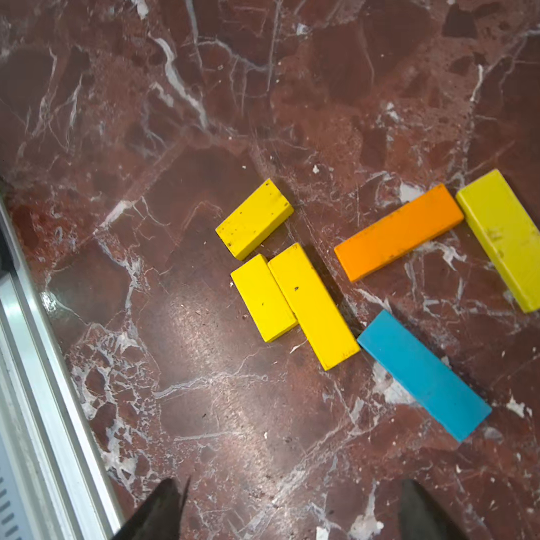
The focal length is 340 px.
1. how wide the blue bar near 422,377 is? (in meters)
0.03
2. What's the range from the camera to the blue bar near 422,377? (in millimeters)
228
